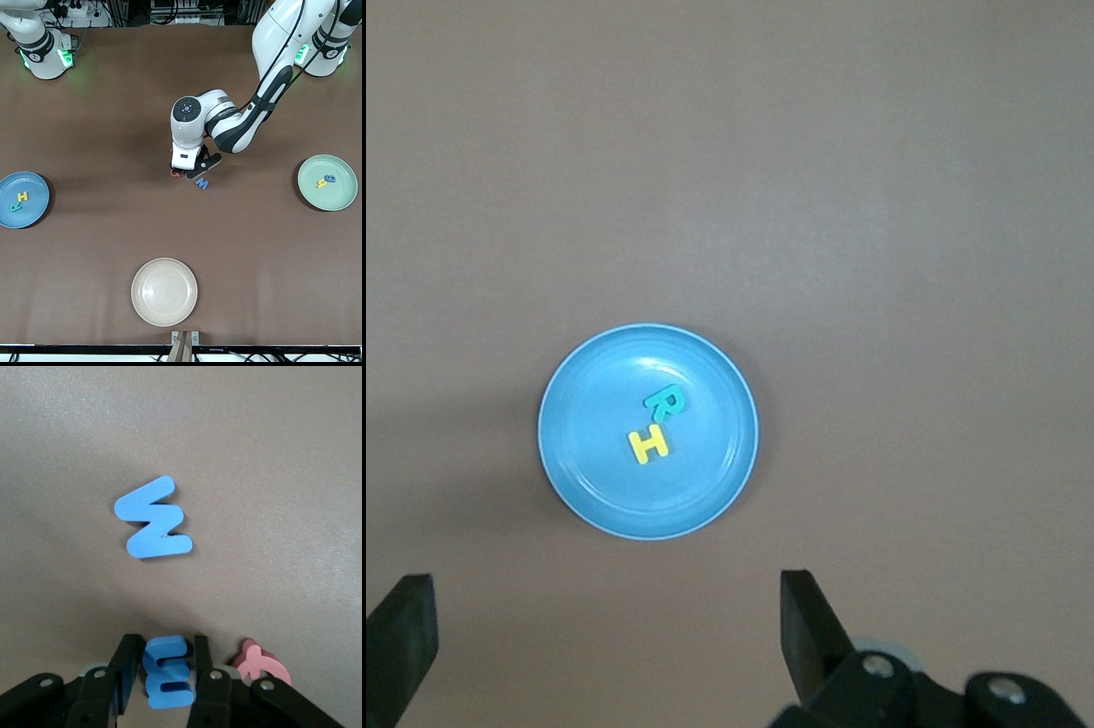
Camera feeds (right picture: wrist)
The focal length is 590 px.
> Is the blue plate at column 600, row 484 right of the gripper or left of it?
Left
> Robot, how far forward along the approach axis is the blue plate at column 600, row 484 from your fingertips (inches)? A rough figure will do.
Approximately 15 in
